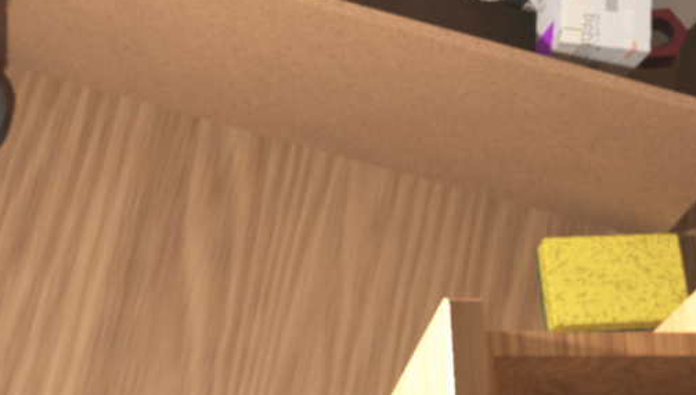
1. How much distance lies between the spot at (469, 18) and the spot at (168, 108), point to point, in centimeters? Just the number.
27.1
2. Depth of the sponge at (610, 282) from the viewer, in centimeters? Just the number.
112.2
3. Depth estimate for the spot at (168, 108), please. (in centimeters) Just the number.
116.8
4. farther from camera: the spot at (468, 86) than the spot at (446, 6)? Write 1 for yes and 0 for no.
0
